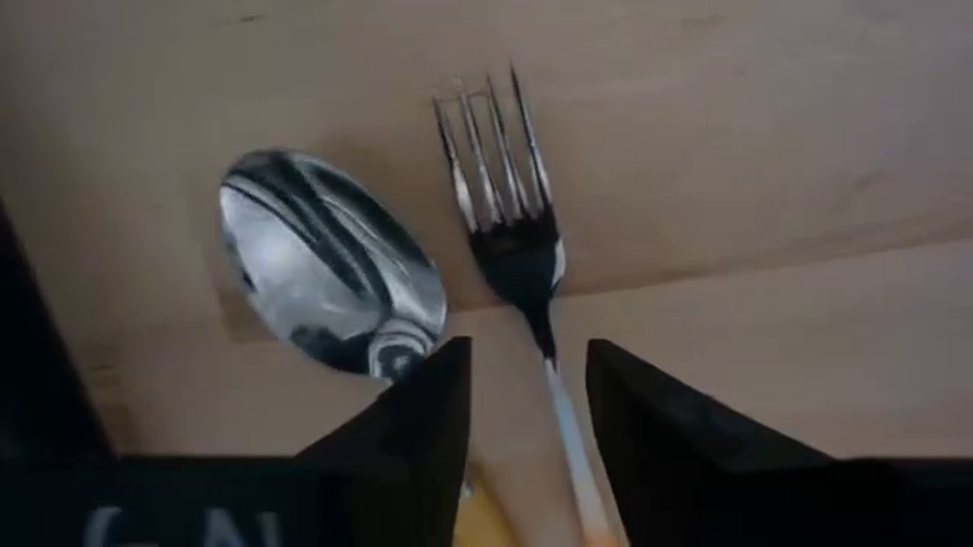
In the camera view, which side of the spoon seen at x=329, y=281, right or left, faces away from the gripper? left
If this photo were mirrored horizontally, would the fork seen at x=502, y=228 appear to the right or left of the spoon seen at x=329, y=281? left
